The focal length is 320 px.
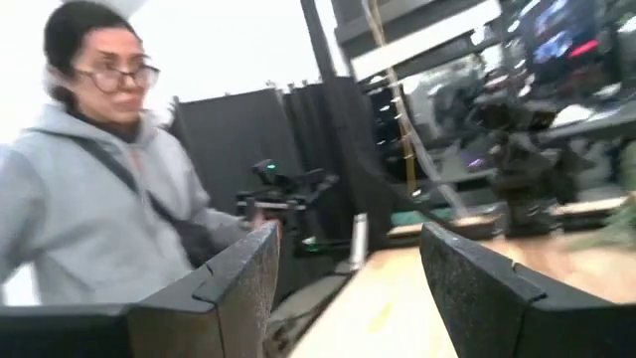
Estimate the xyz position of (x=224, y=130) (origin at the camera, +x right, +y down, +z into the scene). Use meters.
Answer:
(-0.779, -0.377, 2.498)

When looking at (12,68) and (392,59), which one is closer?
(12,68)

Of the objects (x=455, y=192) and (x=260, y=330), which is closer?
(x=260, y=330)

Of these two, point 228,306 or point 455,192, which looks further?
point 455,192

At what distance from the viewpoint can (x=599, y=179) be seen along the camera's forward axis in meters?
2.941

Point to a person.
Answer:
(89, 219)

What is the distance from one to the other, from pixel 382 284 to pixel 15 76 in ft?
10.206

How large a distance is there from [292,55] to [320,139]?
3.598ft

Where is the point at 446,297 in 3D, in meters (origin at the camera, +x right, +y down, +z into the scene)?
(0.033, 0.032, 0.087)

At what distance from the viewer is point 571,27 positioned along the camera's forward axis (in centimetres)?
107.7

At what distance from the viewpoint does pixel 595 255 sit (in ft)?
1.810

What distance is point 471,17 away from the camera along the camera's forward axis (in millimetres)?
3227

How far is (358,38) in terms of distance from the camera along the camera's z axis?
3.612 metres

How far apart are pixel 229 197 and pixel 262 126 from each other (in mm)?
653

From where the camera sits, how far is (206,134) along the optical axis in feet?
7.928

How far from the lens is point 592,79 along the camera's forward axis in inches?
46.03

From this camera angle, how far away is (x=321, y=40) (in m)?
0.821

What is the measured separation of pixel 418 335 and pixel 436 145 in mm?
3453
